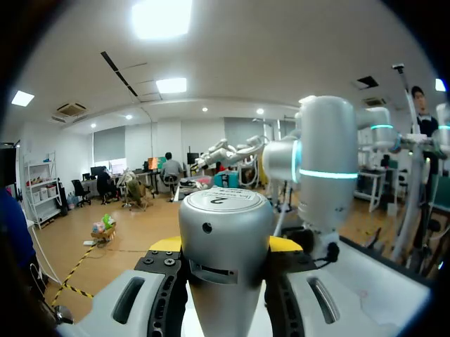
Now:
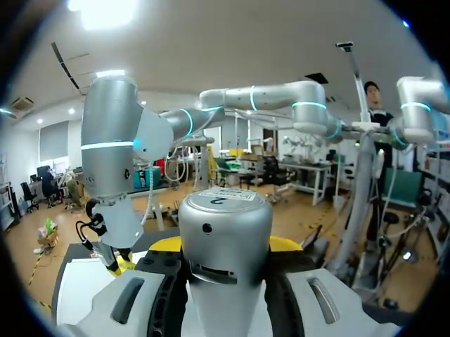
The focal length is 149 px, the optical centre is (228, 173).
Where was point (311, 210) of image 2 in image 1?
[367, 217]
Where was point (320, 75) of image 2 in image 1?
[370, 78]
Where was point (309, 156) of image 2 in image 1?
[366, 162]
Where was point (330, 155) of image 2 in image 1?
[384, 160]
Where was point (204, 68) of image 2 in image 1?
[264, 76]
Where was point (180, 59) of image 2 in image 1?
[241, 68]
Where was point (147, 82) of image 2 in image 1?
[208, 90]
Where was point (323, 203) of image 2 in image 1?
[378, 211]
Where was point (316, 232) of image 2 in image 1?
[376, 234]
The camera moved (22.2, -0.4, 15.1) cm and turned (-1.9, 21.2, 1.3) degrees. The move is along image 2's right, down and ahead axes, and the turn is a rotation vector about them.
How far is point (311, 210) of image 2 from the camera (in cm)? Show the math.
Same point in image 1: (367, 217)
Lens distortion: too large to triangulate
Depth ≈ 228.7 cm
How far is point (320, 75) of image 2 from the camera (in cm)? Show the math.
Same point in image 1: (370, 78)
Lens distortion: too large to triangulate
Depth ≈ 206.0 cm
